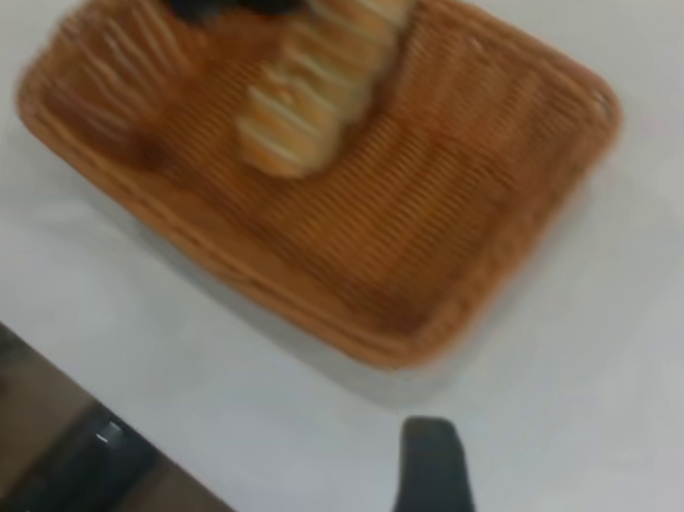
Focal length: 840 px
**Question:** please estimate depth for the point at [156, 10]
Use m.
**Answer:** 0.506m.

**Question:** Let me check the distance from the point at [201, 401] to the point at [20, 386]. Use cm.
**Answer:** 100.4cm.

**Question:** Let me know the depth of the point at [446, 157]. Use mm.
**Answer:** 522mm.

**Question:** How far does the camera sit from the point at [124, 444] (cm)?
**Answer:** 126.8cm.

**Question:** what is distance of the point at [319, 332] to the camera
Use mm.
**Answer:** 403mm.

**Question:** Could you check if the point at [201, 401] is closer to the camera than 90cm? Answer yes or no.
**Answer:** Yes.

